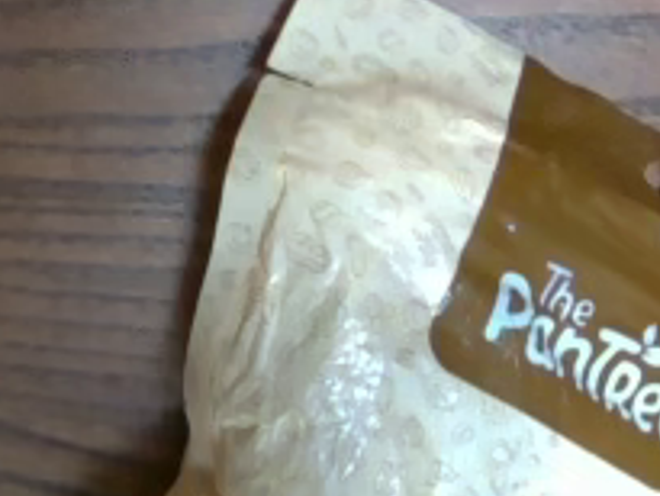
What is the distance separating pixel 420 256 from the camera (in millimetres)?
184

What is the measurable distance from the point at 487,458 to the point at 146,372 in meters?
0.067

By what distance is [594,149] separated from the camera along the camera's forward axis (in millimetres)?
205

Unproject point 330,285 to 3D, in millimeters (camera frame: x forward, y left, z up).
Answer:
(179, 1, -6)

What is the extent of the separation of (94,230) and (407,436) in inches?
2.81

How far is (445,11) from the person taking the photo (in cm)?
20.8

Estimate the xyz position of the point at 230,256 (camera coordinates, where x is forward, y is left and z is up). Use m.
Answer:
(0.184, 0.018, -0.001)

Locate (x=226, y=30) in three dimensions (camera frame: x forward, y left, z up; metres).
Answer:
(0.202, 0.020, 0.041)

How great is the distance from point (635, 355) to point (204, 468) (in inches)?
3.17

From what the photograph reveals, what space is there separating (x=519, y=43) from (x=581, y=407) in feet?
0.228

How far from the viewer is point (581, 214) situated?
0.197m

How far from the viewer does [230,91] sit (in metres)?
0.203

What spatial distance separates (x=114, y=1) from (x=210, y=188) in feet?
0.130

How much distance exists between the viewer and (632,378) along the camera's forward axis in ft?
0.656

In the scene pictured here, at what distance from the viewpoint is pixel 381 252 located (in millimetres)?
182

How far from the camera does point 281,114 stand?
187 millimetres

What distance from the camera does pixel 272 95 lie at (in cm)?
18.9
